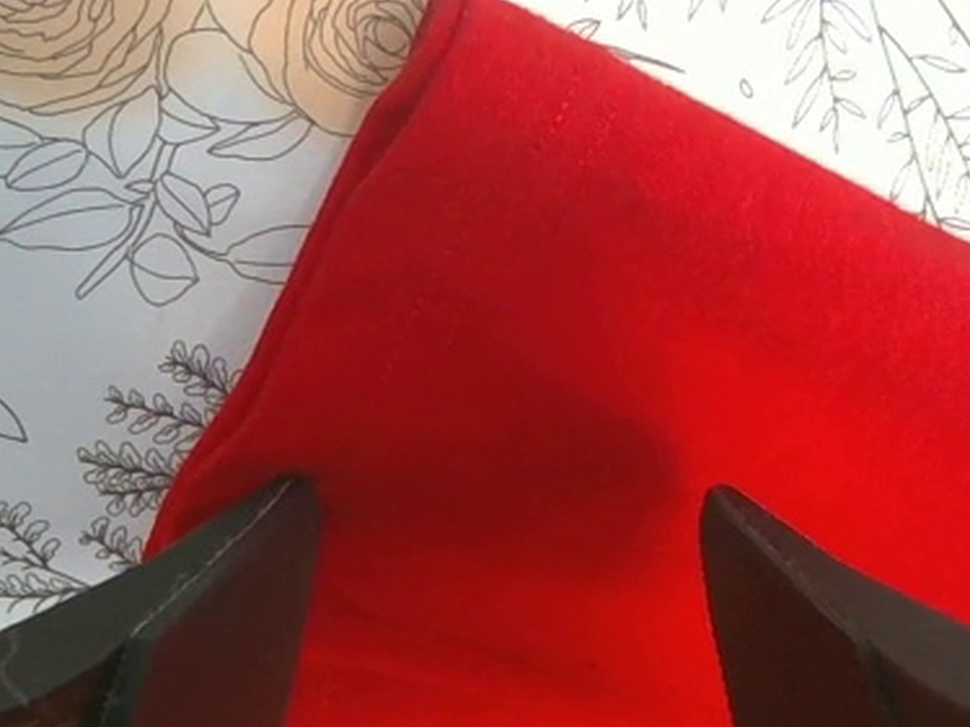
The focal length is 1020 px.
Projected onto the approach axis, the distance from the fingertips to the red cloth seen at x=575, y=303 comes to 2 cm.
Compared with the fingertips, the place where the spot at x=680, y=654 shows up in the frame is lower.
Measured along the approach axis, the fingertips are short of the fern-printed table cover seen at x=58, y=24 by 3 cm.
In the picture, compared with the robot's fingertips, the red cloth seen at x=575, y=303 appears higher.
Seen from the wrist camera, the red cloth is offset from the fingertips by 1 cm to the right.
